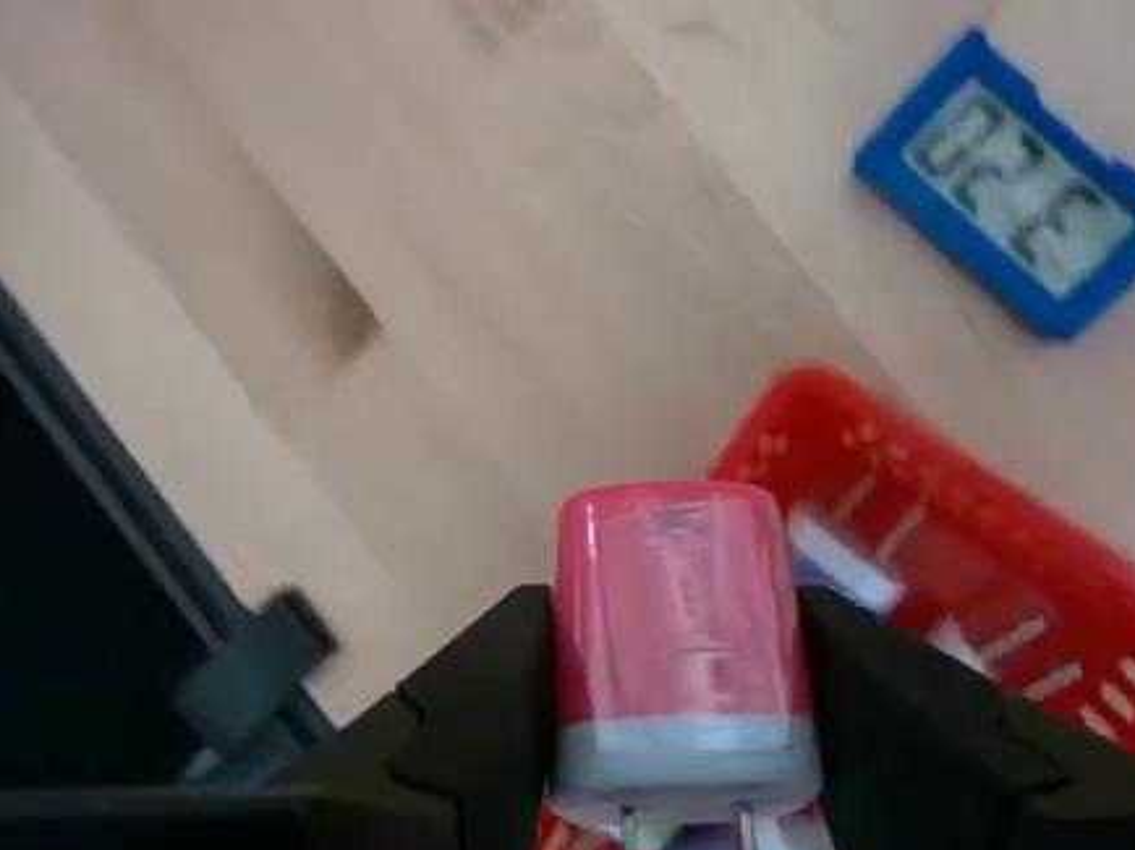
Compute the depth of the clock seen at (1044, 218) in camera coordinates. I need it in cm. Digits only.

18.0

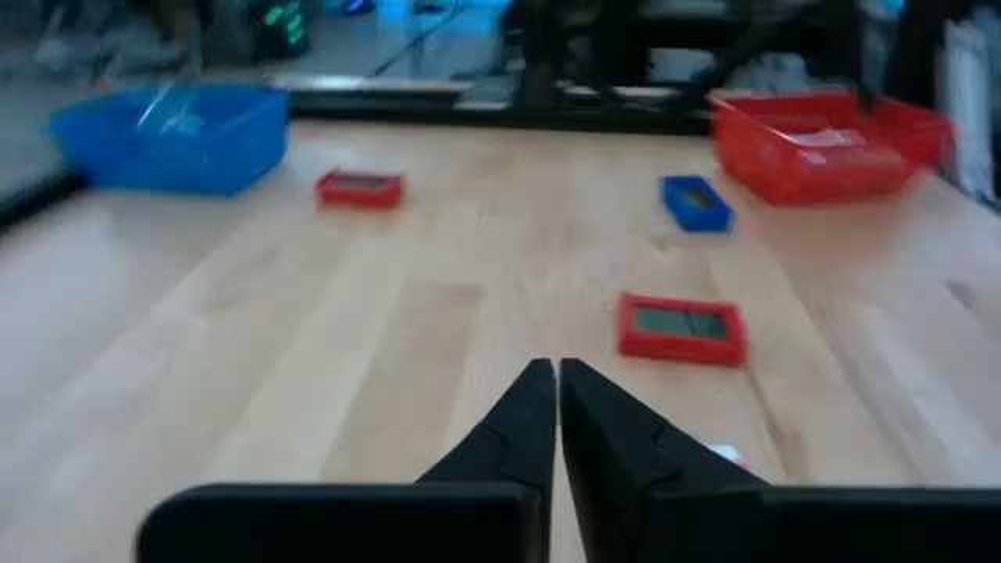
Compute the depth of the red clock seen at (673, 329) in camera coordinates. I need it in cm. Digits only.

25.6

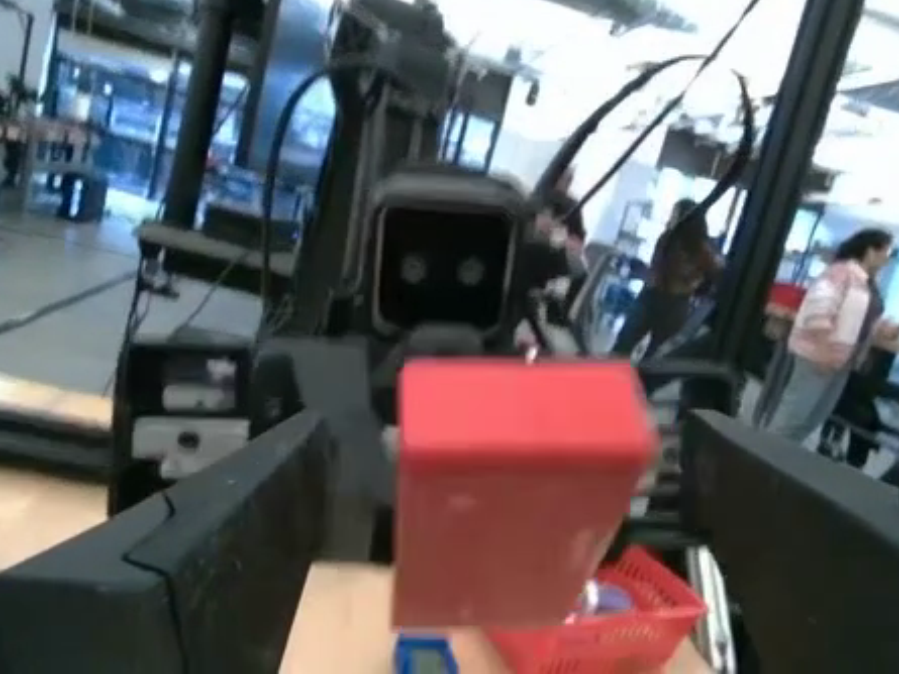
Compute the depth of the red block seen at (528, 434) in camera coordinates. I need it in cm. Digits only.

8.7

